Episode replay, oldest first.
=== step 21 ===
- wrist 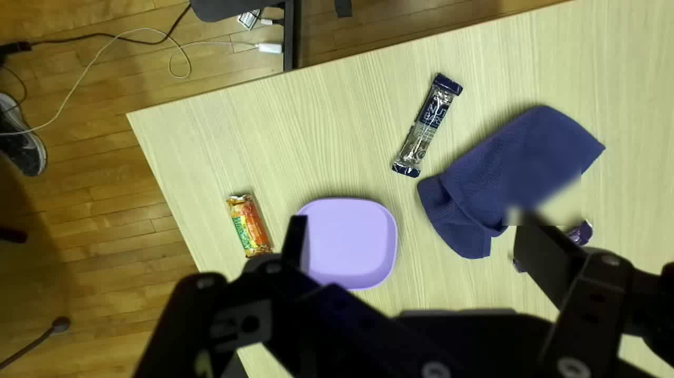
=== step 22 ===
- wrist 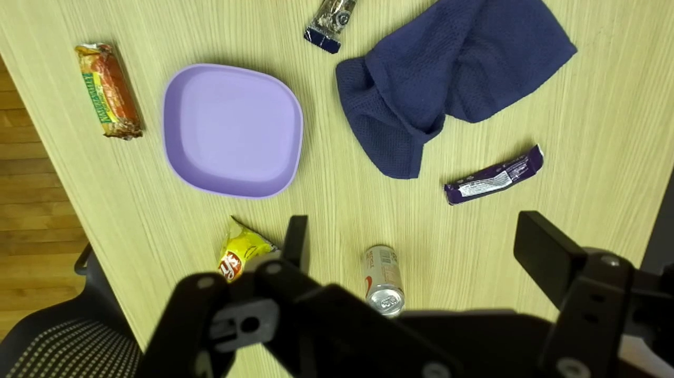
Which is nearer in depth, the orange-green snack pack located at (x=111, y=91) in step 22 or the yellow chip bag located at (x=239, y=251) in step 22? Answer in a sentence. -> Between the orange-green snack pack located at (x=111, y=91) in step 22 and the yellow chip bag located at (x=239, y=251) in step 22, the lens is nearest to the orange-green snack pack.
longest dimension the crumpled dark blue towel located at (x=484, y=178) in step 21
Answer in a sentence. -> Measured along its longest side, the crumpled dark blue towel located at (x=484, y=178) in step 21 is about 28 cm.
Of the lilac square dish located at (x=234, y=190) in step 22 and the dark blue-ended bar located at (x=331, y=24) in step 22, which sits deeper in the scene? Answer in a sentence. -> Ranking the lilac square dish located at (x=234, y=190) in step 22 and the dark blue-ended bar located at (x=331, y=24) in step 22 by depth, the farther comes out as the lilac square dish.
